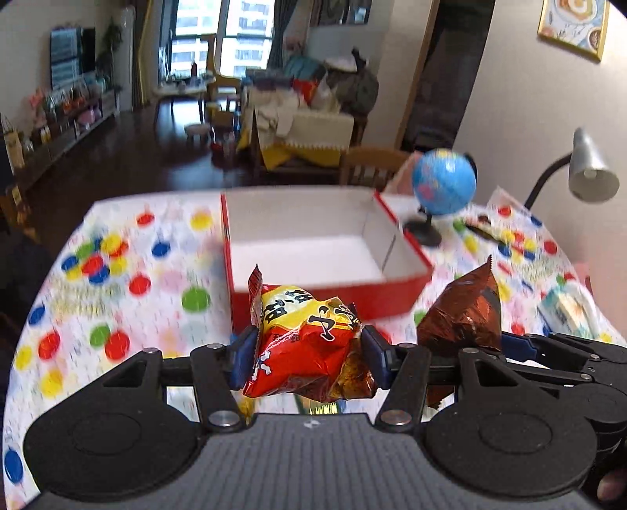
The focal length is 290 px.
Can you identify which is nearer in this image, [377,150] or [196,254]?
[196,254]

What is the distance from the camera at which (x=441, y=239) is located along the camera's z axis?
634 mm

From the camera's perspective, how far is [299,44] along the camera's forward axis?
3.66 m

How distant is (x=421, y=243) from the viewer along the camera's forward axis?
60.9 cm

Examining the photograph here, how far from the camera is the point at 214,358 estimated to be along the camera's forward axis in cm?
9.1

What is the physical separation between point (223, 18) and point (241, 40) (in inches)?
20.31

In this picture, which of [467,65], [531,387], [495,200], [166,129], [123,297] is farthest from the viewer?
[467,65]

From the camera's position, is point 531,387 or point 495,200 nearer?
point 531,387

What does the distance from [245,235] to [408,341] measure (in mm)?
329

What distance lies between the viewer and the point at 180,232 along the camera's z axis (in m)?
0.52

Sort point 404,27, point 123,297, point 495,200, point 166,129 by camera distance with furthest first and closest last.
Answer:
point 166,129
point 404,27
point 495,200
point 123,297

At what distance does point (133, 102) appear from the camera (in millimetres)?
3476

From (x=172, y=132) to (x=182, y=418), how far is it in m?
3.49

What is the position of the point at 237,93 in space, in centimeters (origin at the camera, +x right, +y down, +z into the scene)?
(-109.4, -251.2, 380.3)

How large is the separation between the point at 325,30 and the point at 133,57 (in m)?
2.91

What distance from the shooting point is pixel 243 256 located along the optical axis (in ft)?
1.65

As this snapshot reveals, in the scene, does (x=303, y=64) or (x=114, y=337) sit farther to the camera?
(x=303, y=64)

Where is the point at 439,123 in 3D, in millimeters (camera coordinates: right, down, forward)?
(1660, -1772, 3214)

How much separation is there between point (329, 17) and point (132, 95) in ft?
10.16

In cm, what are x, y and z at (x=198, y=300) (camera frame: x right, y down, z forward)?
(-16.9, 5.9, 41.6)

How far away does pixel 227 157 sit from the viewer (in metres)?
2.36

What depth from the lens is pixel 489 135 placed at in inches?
38.68

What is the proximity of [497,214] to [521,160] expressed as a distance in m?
0.35
